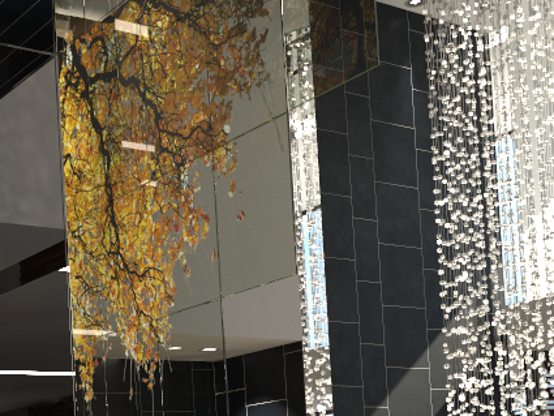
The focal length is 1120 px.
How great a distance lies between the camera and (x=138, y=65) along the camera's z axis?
16.2 ft

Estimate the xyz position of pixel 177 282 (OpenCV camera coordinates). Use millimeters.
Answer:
(-395, 293, 4544)

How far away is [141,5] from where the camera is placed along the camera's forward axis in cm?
495

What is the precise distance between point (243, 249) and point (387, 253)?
6309 mm

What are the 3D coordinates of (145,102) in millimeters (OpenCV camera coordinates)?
(-547, -419, 4861)

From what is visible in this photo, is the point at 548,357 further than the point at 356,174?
Yes

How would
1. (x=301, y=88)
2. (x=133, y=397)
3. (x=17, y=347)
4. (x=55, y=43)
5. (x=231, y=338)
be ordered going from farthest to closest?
1. (x=231, y=338)
2. (x=133, y=397)
3. (x=301, y=88)
4. (x=55, y=43)
5. (x=17, y=347)

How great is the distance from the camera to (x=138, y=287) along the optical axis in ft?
15.6

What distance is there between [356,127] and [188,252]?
6.18m

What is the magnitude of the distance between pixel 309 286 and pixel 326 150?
4.06 ft

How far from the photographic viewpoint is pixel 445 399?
1048cm

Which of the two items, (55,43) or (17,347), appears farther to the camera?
(55,43)

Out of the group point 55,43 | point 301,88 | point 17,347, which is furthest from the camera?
point 301,88

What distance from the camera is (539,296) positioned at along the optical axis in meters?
9.31

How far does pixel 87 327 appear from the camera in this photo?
5082mm

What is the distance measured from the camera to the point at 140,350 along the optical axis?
4718 mm

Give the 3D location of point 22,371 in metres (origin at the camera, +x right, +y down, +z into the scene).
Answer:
(-0.72, 0.45, 3.17)

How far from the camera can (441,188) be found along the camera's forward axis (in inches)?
436

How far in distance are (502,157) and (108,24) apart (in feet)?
16.6

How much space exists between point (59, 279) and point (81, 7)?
74 centimetres

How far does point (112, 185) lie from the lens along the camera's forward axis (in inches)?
197

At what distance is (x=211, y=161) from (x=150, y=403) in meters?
1.02

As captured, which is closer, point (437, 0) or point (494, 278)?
point (494, 278)
